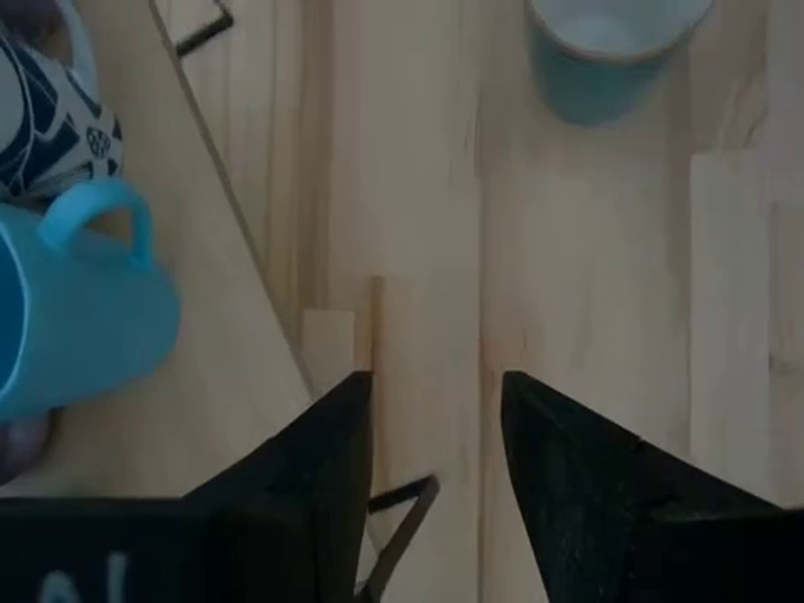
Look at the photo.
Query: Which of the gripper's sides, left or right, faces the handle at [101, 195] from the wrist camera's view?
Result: left
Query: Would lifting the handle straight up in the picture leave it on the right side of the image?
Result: no
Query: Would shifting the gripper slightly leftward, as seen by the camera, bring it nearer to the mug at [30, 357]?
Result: yes
